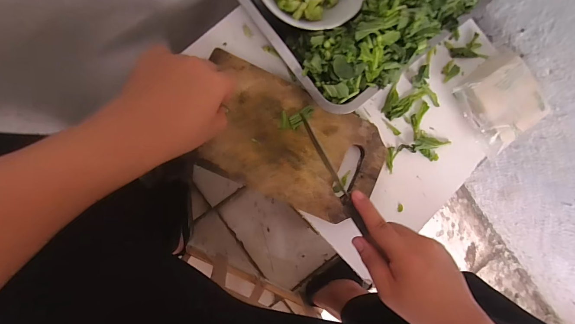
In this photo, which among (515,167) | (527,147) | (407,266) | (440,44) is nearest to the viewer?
(407,266)

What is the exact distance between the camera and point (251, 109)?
40.4cm

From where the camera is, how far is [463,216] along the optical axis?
0.836 metres

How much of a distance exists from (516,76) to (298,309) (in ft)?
2.204

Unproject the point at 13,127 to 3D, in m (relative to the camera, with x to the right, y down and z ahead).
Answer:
(-0.396, -0.049, 0.429)

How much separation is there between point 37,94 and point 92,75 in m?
0.077

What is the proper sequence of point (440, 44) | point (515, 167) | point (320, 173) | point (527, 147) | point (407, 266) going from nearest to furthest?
point (407, 266)
point (320, 173)
point (440, 44)
point (527, 147)
point (515, 167)

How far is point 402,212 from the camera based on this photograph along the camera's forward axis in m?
0.446

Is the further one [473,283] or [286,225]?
[286,225]

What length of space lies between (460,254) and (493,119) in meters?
0.537

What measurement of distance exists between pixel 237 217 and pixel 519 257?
30.45 inches

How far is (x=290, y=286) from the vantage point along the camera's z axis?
2.497 ft

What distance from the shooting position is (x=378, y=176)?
431mm

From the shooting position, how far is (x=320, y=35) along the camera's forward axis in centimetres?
37.1

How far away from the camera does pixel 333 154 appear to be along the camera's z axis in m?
0.427

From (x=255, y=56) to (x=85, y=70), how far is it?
25.7 cm

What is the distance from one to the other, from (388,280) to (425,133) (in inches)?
9.63

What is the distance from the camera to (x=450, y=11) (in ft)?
1.355

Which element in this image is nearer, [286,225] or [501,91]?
[501,91]

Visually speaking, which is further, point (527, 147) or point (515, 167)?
point (515, 167)

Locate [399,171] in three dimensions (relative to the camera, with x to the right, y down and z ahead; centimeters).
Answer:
(17.0, 1.4, 44.8)

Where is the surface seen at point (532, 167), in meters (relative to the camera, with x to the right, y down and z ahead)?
(0.492, 0.012, 0.594)

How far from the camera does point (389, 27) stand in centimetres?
37.6
